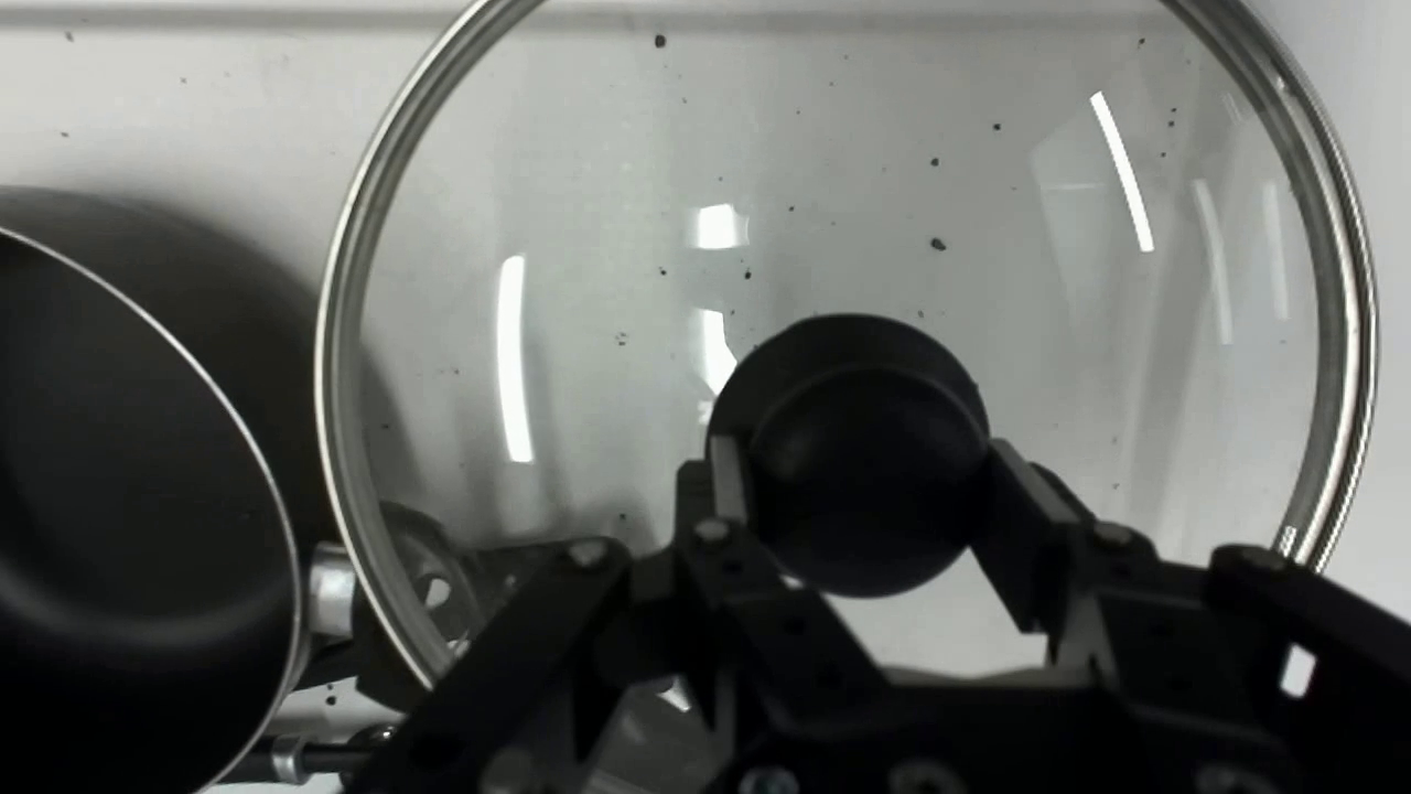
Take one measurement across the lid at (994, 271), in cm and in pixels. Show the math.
True span ≈ 25.4 cm
Endpoints: (320, 359), (1359, 224)
Span in pixels = √((1359 - 320)² + (359 - 224)²) = 1048 px
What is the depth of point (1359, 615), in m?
0.106
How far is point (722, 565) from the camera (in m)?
0.118
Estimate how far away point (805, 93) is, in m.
0.334
